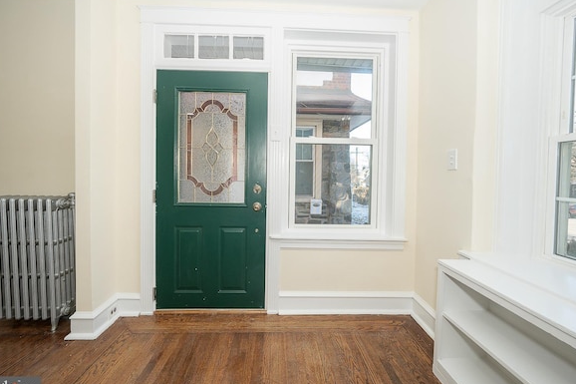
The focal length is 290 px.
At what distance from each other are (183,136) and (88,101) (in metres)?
0.71

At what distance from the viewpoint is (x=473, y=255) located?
1836 millimetres

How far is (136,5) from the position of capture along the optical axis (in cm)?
245

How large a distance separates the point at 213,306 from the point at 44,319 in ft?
4.17

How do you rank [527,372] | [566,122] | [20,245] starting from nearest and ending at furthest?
[527,372]
[566,122]
[20,245]

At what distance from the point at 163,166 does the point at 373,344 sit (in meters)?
2.18

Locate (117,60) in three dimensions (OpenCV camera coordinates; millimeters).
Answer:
(-1436, -1107, 2452)

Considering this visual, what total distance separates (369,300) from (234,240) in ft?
4.31

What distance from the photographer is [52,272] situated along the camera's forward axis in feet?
7.16

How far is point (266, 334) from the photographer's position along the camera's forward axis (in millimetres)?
2269

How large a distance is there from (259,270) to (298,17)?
2.22 meters

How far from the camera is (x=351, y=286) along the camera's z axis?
2.64 m

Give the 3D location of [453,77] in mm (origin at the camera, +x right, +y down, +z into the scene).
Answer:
(1198, -828, 2082)

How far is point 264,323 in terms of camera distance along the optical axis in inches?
95.8

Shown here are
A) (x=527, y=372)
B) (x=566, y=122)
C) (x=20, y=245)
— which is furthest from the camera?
(x=20, y=245)

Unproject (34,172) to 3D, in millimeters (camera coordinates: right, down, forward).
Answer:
(-2176, -172, 2530)

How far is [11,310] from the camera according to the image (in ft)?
7.28

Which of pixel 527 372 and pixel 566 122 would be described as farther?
pixel 566 122

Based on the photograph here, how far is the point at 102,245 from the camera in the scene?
2.36 metres

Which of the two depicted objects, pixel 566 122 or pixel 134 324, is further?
pixel 134 324

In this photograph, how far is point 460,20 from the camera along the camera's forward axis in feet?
6.57

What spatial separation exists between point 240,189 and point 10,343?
195 cm

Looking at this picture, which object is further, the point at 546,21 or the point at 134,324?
the point at 134,324
